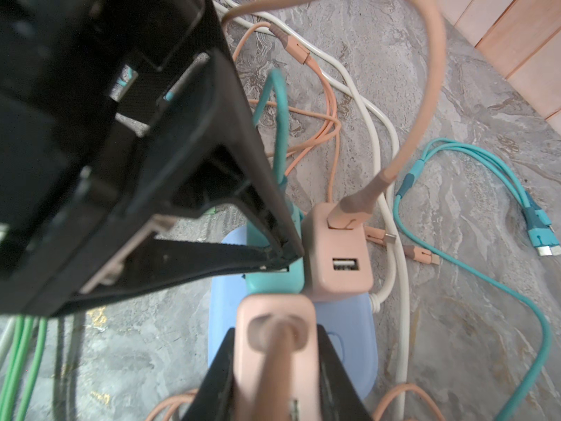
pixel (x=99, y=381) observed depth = 13.9 centimeters.
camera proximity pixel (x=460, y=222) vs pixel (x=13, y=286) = Pixel (x=13, y=286).
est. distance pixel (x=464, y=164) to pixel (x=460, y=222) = 6.6 centimeters.
